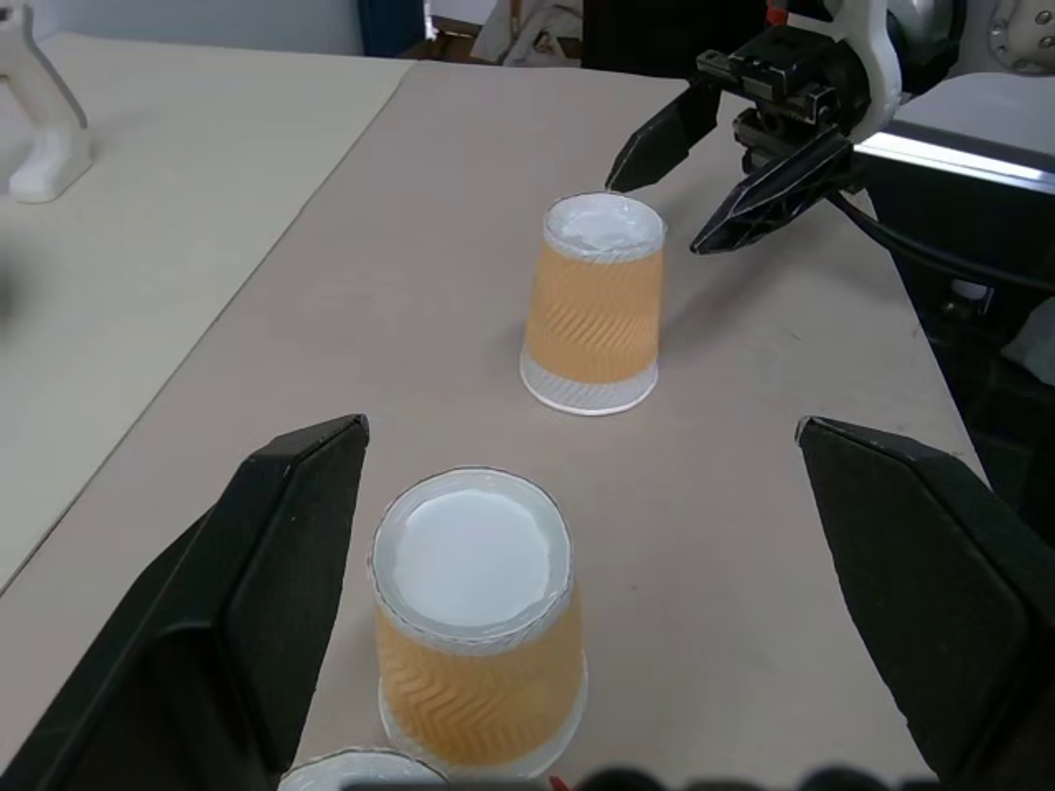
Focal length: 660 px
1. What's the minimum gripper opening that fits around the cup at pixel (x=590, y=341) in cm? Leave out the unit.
5.7
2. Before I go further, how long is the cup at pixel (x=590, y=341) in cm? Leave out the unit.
10.1
